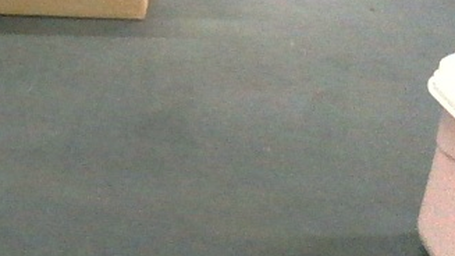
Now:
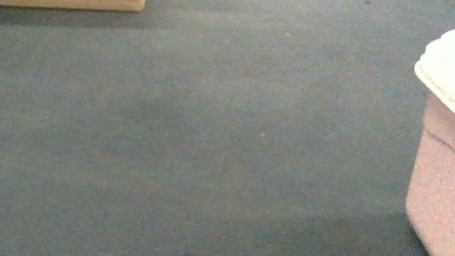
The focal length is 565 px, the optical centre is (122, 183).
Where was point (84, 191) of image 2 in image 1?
[85, 209]
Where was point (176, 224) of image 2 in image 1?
[180, 245]
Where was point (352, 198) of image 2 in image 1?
[362, 216]
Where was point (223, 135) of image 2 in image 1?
[227, 149]
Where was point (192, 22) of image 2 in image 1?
[195, 31]
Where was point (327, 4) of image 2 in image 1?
[331, 11]
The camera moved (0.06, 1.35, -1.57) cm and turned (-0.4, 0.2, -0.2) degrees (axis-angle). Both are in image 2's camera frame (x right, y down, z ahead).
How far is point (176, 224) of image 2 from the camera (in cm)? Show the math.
In image 1: (180, 245)
Lens distortion: small
Corrected for the turn = (180, 245) rotated by (0.4, -0.2, 0.2) degrees = (178, 241)
Disparity in y = 241 − 224 = 17 px
Pixels from centre = 241 − 183 = 58 px
Depth = (focal length × move down − pixels from centre × move ahead) / disparity = (565 × 1.35 − 58 × (-1.57)) / 17 = (762.75 − (-91.06)) / 17 = 853.81 / 17 = 50.2 cm
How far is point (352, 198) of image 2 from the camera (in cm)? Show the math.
In image 1: (362, 216)
Lens distortion: small
Corrected for the turn = (362, 216) rotated by (0.4, -0.2, 0.2) degrees = (359, 213)
Disparity in y = 213 − 198 = 15 px
Pixels from centre = 213 − 183 = 30 px
Depth = (focal length × move down − pixels from centre × move ahead) / disparity = (565 × 1.35 − 30 × (-1.57)) / 15 = (762.75 − (-47.1)) / 15 = 809.85 / 15 = 54.0 cm
